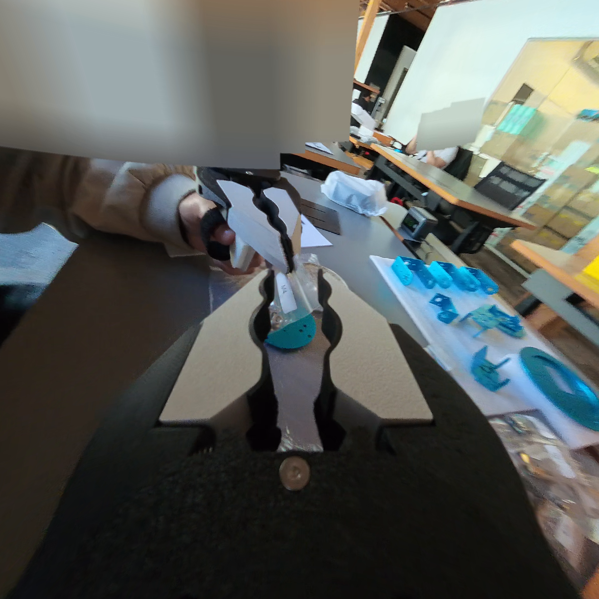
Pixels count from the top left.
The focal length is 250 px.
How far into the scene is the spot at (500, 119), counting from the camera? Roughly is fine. About 394 cm from the camera.
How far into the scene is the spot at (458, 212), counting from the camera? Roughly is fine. About 174 cm from the camera.
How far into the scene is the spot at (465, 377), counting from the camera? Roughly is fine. About 32 cm from the camera.
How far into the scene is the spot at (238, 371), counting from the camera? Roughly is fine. About 8 cm from the camera.
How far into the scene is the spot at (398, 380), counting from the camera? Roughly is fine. About 7 cm from the camera.
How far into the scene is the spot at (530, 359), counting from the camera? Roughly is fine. About 36 cm from the camera.
